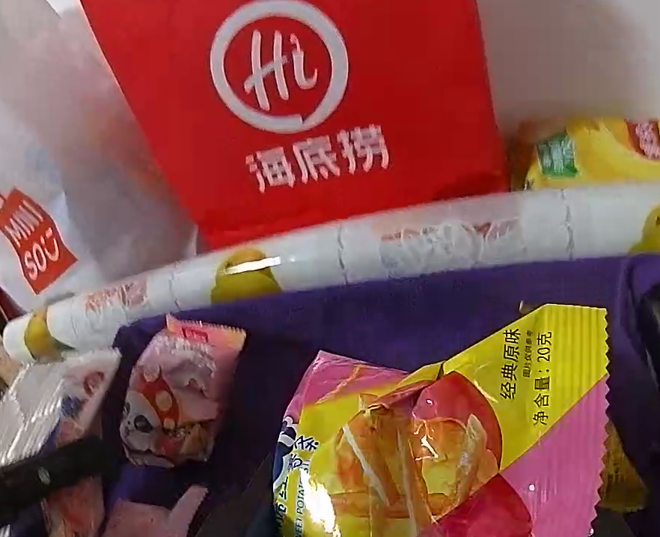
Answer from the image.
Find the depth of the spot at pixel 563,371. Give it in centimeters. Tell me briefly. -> 8.1 cm.
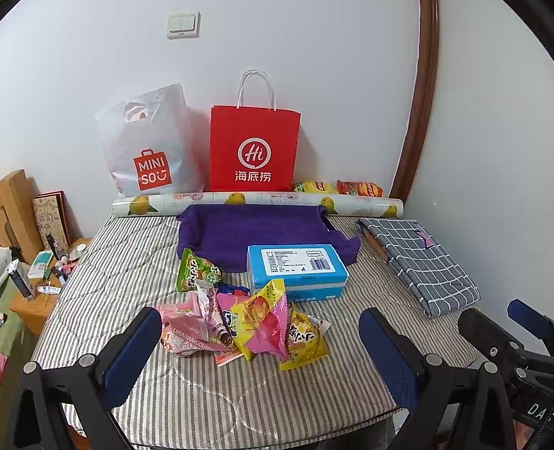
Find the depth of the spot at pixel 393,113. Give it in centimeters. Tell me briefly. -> 70.9 cm.
